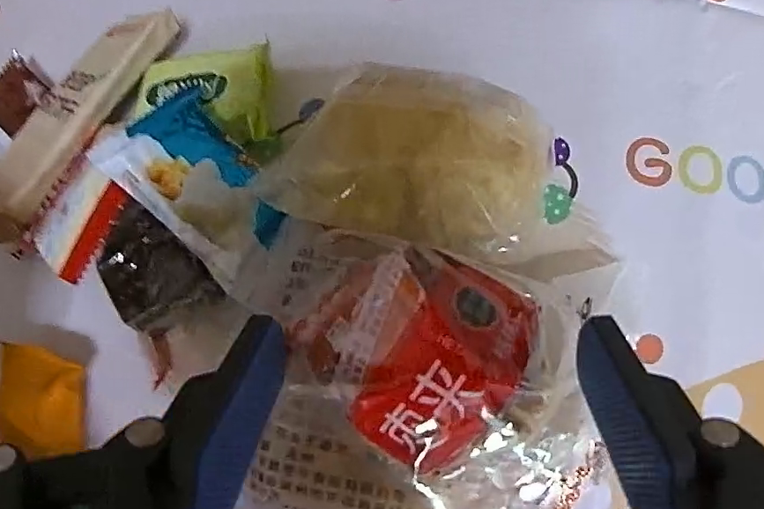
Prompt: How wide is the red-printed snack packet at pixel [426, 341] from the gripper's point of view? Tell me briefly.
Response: It measures about 4.6 cm.

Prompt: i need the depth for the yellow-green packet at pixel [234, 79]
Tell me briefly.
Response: Approximately 20.2 cm.

